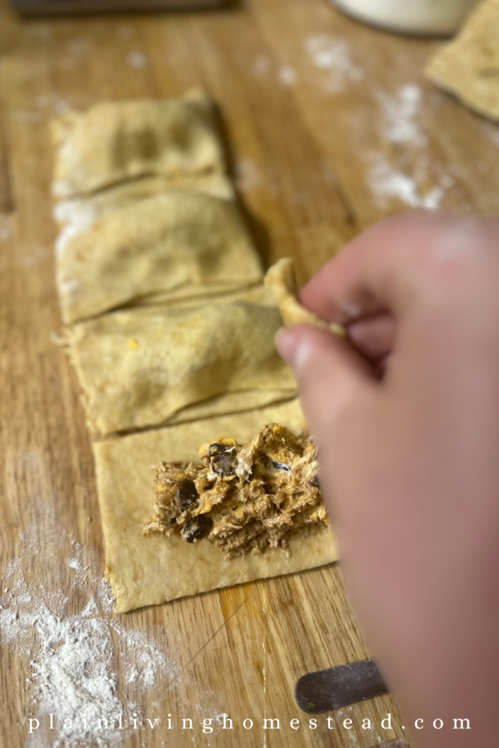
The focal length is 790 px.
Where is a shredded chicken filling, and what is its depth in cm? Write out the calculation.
Location: (242, 494)
Opposite edges: (155, 510), (317, 478)
Apparent span = sqrt((317 - 155)^2 + (510 - 478)^2) = 165 px
True span ≈ 6.5 cm
Depth = focal length * true span / apparent span = 790 * 6.5 / 165 = 31.1 cm
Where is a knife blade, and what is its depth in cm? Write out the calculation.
Location: (338, 687)
Opposite edges: (294, 697), (381, 676)
Apparent span = sqrt((381 - 294)^2 + (697 - 676)^2) = 89 px
True span ≈ 3.3 cm
Depth = focal length * true span / apparent span = 790 * 3.3 / 89 = 29.3 cm
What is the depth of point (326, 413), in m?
0.228
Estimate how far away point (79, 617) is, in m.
0.307
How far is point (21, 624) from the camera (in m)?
0.305
